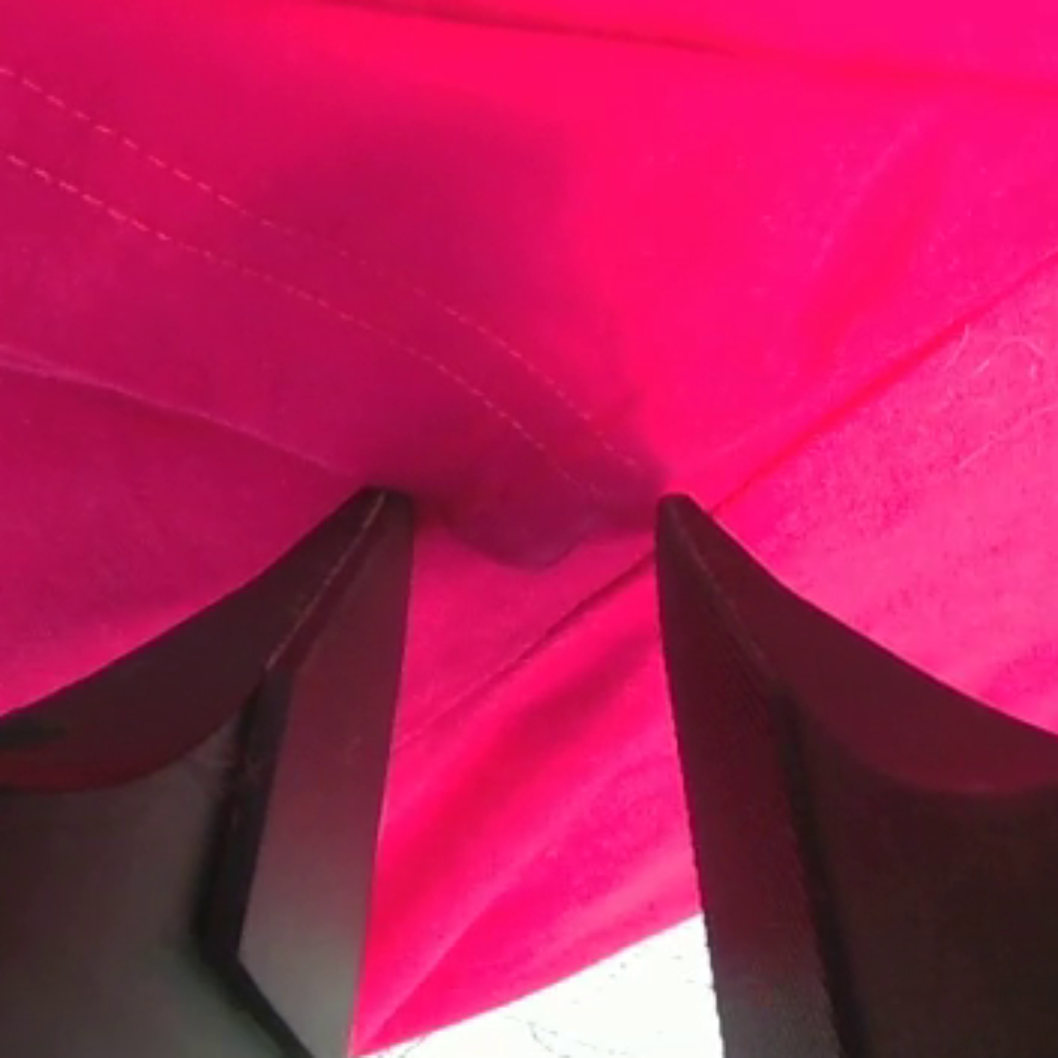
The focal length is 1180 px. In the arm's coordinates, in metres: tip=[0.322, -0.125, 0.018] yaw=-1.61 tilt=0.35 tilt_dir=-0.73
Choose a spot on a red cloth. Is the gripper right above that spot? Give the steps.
Red cloth: pixel (900, 103)
Going straight down, the gripper lands at: (523, 512)
Offset right in the picture ≈ 0.040 m
Offset up in the picture ≈ 0.053 m
Picture right, in the arm's axes = (cos(yaw), sin(yaw)) = (cos(-1.61), sin(-1.61)) = (-0.039, -0.999)
Picture up, in the arm's axes = (-sin(yaw), cos(yaw)) = (0.999, -0.039)
Move = offset right × picture right + offset up × picture up = 0.040 × (-0.039, -0.999) + 0.053 × (0.999, -0.039) = (0.051, -0.042) m
New position = tip + move = (0.322, -0.125) + (0.051, -0.042) = (0.373, -0.167) m
Length of the move = √(0.051² + (-0.042)²) = 0.066 m
Lined up (within 0.02 m)? 0.066 ≥ 0.02, so no
